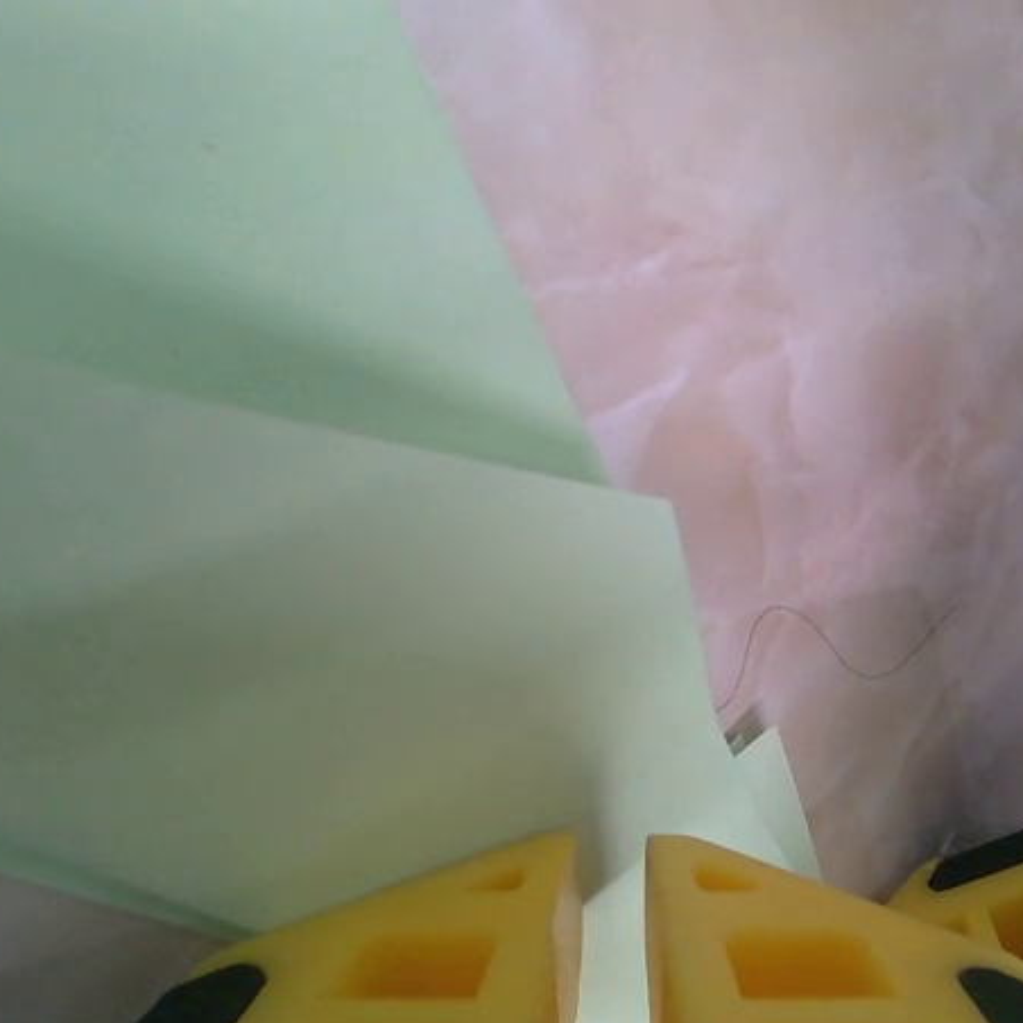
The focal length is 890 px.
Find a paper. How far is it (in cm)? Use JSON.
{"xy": [247, 668], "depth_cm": 7.0}
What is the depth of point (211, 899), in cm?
7.1
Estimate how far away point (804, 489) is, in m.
0.113
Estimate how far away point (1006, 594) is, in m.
0.151
